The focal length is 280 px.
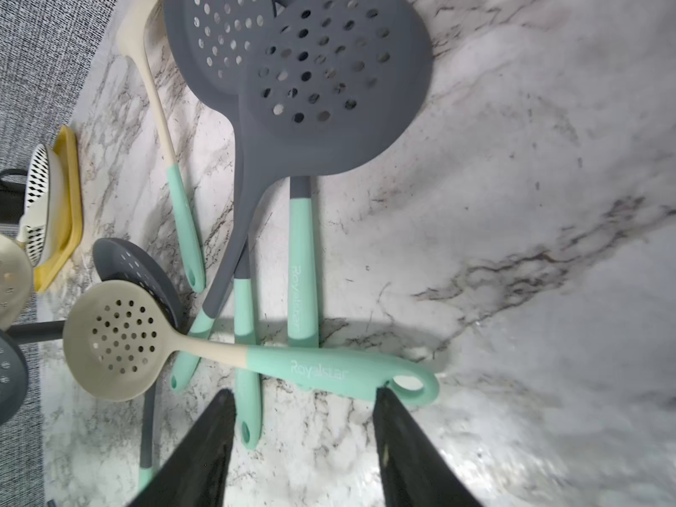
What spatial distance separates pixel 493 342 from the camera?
130 millimetres

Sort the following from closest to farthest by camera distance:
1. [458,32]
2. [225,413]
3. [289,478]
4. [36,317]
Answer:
[225,413], [458,32], [289,478], [36,317]

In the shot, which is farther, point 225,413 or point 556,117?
point 556,117

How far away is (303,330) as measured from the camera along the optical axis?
0.165 m

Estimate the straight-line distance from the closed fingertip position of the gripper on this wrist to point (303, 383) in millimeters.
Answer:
63

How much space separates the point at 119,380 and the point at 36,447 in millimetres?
648

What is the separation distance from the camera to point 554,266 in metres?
0.120

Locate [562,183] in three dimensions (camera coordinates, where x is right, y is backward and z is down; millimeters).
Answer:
(85, -119, -25)

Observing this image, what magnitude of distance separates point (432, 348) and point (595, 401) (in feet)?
0.179

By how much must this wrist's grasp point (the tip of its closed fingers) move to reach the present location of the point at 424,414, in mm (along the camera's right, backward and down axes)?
(51, -47, 23)

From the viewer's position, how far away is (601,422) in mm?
113

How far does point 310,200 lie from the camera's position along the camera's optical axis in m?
0.166

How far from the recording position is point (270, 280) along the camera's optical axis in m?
0.197

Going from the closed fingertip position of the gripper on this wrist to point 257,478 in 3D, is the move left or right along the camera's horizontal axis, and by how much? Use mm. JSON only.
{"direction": "left", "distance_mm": 47}

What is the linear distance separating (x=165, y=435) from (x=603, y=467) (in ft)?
1.050

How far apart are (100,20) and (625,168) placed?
603 mm

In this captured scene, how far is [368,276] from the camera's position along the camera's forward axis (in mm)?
159

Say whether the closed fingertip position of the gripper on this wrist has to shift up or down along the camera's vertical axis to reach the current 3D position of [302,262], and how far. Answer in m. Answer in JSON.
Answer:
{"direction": "up", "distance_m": 0.044}

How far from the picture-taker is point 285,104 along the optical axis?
140 millimetres

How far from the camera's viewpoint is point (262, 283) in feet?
0.659

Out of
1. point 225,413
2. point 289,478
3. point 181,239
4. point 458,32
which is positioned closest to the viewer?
point 225,413

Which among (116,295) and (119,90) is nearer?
(116,295)

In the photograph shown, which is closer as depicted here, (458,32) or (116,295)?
(458,32)

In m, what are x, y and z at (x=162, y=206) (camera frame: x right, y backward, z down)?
(-0.191, -0.285, -0.048)

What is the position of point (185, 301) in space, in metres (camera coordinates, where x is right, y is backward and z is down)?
(-0.146, -0.255, 0.043)

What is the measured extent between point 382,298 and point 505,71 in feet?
0.359

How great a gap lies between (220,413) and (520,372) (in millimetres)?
116
